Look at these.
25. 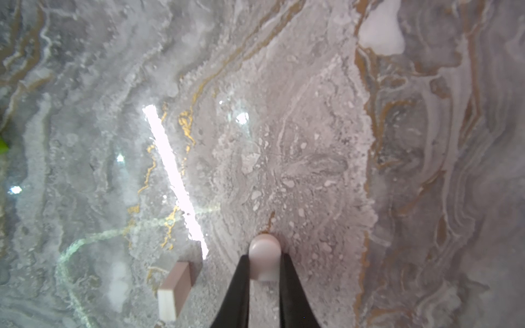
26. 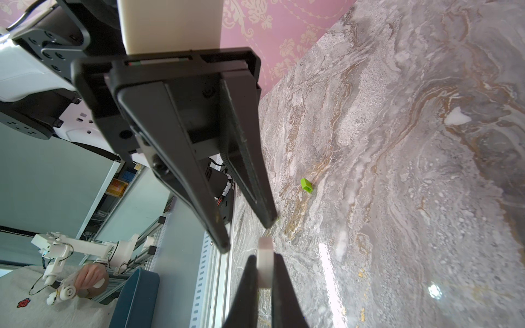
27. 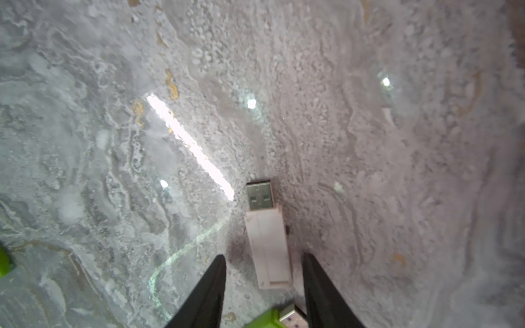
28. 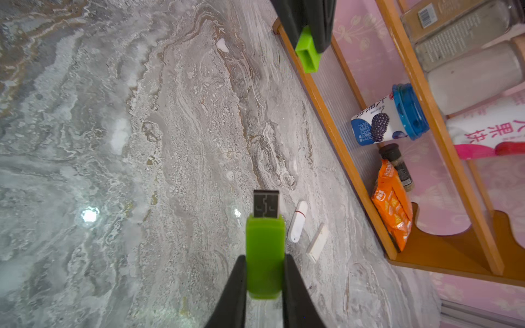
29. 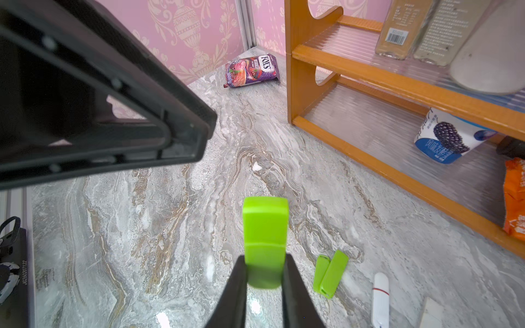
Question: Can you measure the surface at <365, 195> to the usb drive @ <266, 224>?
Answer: Best guess: 294 millimeters.

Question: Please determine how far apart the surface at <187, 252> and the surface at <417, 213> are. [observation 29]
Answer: About 364 millimeters.

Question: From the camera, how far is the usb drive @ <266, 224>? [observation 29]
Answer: Looks like 73 millimeters.

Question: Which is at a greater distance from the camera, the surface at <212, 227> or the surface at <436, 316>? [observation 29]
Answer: The surface at <212, 227>.

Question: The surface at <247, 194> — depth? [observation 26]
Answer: It's about 113 millimeters away.

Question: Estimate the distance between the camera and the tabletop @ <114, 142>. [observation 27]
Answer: Close to 91 millimeters.

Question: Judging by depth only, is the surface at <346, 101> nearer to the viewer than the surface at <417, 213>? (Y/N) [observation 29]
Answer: N

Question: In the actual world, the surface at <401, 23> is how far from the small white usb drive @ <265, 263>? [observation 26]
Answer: Roughly 401 millimeters.

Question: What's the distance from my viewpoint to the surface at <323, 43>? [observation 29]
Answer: Depth: 299 millimeters.

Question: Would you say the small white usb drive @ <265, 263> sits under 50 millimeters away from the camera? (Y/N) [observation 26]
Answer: N

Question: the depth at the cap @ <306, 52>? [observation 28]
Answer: Somewhere near 106 millimeters.

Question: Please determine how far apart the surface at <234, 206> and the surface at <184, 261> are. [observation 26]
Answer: Roughly 222 millimeters.

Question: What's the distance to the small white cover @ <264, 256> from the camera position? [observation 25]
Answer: Its depth is about 89 millimeters.

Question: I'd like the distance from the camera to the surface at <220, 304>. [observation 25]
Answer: Depth: 105 millimeters.

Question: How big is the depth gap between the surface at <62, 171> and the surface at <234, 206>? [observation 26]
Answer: Close to 690 millimeters.

